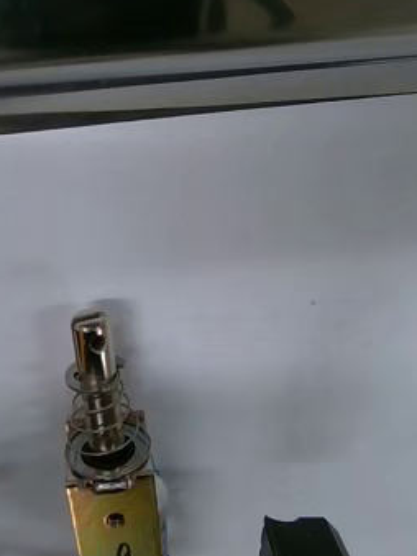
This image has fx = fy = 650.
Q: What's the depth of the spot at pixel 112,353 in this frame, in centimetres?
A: That's 9.6 centimetres.
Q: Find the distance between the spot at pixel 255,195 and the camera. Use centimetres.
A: Estimated at 9.5 centimetres.
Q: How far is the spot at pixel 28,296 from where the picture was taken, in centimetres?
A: Roughly 9.6 centimetres.
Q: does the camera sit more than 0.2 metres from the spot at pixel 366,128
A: no
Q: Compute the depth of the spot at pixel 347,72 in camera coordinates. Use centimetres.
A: It's about 8.8 centimetres away.
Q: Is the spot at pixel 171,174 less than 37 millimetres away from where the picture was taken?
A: no
